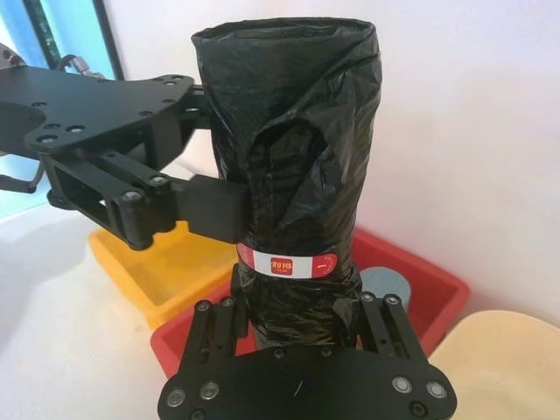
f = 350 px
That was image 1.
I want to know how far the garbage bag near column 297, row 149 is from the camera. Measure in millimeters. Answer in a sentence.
The distance between the camera and the garbage bag near column 297, row 149 comes out to 100mm.
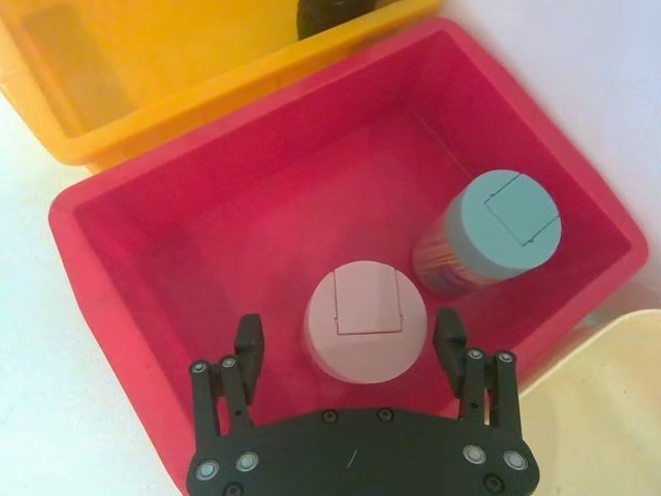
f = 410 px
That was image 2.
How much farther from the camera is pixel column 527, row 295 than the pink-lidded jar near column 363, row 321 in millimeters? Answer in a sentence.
The additional distance from the camera to pixel column 527, row 295, beyond the pink-lidded jar near column 363, row 321, is 87mm.
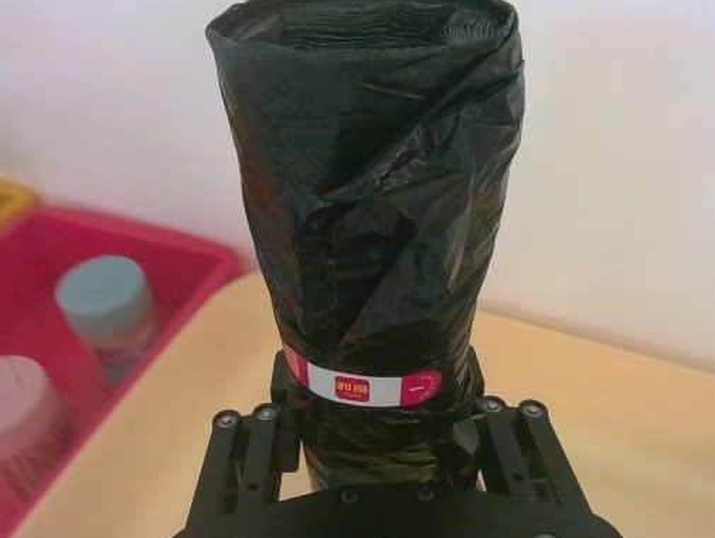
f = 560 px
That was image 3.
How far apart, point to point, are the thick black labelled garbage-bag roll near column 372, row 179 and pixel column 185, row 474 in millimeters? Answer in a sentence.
In the real scene, the thick black labelled garbage-bag roll near column 372, row 179 and pixel column 185, row 474 are separated by 284mm, point to point.
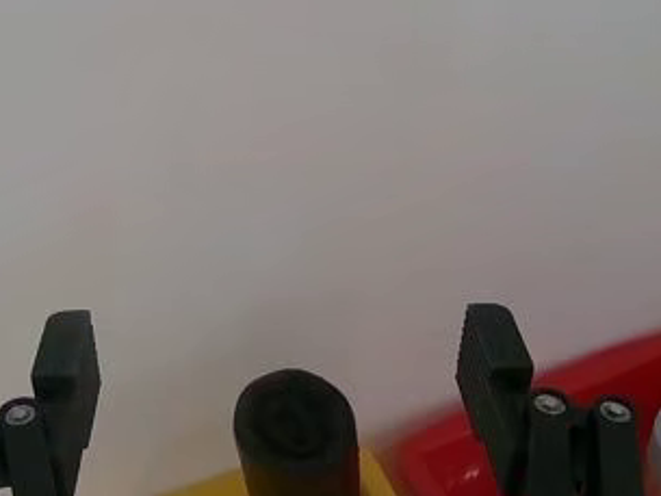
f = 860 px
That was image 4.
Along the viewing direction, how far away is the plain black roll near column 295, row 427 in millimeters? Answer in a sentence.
The scene depth at the plain black roll near column 295, row 427 is 296mm.
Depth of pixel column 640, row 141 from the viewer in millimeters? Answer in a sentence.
The distance between the camera and pixel column 640, row 141 comes out to 376mm.
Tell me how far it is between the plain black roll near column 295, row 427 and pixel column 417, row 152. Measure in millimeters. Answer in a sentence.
A straight line from the plain black roll near column 295, row 427 to pixel column 417, row 152 would be 111mm long.
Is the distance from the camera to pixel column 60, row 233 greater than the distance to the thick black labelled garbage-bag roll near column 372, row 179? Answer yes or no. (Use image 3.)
yes
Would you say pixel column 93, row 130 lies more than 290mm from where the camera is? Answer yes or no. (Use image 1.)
no
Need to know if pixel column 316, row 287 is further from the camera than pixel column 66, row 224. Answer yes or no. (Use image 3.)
no
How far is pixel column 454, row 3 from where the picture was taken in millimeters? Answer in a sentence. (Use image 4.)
The estimated depth of pixel column 454, row 3 from the camera is 299mm.
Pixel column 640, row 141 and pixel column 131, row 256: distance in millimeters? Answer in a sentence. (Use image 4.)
A straight line from pixel column 640, row 141 to pixel column 131, row 256 would be 221mm long.
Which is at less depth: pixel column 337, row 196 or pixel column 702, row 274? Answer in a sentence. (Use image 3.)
Depth-wise, of pixel column 337, row 196 and pixel column 702, row 274, the nearer is pixel column 337, row 196.
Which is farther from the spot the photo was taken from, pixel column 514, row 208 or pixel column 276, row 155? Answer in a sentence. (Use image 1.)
Checking pixel column 514, row 208 against pixel column 276, row 155, the farther from the camera turns out to be pixel column 514, row 208.
